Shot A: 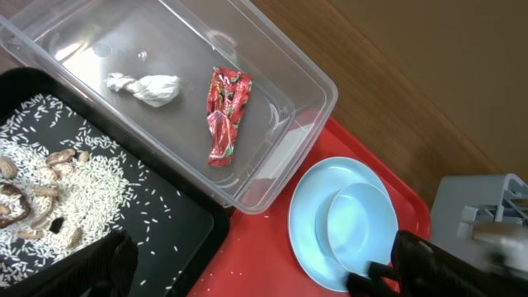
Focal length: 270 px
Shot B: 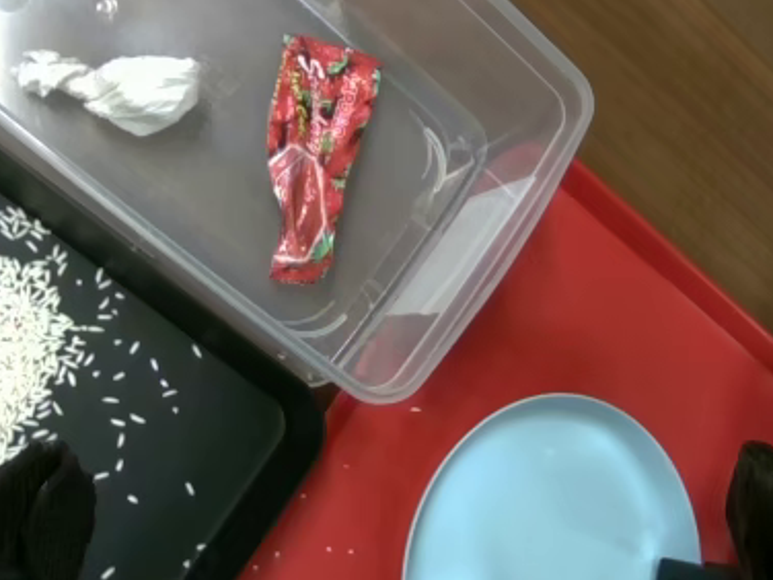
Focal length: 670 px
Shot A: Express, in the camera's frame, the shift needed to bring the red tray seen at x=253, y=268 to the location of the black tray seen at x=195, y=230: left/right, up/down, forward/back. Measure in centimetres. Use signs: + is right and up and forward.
[-6.9, +5.3, -1.7]
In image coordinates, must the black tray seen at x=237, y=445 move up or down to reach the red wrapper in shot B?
up
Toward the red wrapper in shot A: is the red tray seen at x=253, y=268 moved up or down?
up
